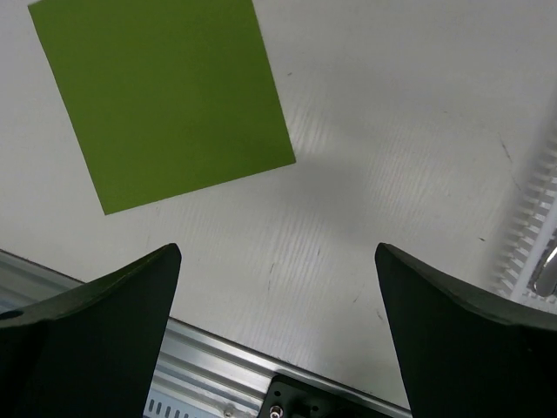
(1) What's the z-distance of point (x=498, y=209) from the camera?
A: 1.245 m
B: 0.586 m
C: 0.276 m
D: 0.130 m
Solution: C
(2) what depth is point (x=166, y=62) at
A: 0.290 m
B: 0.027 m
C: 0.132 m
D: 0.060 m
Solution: A
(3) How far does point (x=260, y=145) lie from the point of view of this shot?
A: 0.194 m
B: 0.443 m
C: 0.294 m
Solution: C
